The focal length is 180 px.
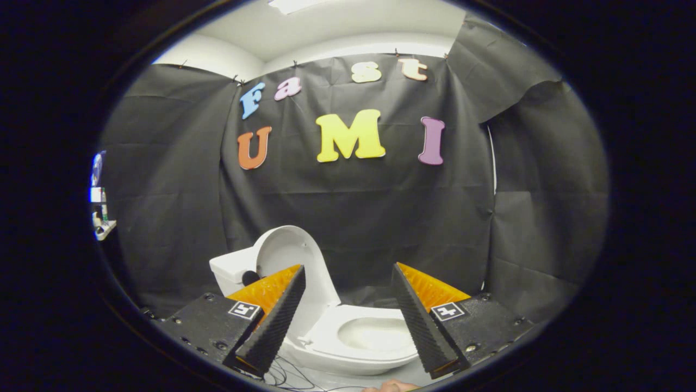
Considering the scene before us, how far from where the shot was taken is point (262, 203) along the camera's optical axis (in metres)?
1.09

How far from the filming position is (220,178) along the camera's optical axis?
1.13 m

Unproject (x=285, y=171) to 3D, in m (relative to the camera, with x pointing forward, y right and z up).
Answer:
(1.040, -0.425, 0.200)

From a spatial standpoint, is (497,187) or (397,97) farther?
(397,97)

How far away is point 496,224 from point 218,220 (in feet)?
6.29

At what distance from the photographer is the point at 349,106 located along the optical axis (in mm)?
921

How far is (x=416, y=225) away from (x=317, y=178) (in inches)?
25.82

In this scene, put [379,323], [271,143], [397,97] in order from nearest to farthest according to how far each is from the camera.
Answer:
[379,323]
[397,97]
[271,143]

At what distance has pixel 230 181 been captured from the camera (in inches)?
43.86

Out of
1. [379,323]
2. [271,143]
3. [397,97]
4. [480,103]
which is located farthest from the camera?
[271,143]

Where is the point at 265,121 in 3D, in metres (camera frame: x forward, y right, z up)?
(1.045, -0.649, 0.649)

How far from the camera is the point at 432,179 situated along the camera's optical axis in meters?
0.89

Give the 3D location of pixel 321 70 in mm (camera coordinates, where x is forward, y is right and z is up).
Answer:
(944, -240, 1106)

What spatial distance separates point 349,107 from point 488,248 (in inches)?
51.19

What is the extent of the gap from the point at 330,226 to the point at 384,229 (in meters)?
0.32

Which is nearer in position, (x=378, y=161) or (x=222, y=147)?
(x=378, y=161)

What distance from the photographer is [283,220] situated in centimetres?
107.2

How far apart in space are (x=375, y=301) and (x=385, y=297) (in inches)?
3.05

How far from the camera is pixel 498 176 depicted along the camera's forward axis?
2.213ft

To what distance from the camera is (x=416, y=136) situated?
2.841 ft

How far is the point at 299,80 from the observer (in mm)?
975

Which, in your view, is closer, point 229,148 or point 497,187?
point 497,187

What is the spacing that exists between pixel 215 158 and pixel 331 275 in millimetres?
1393
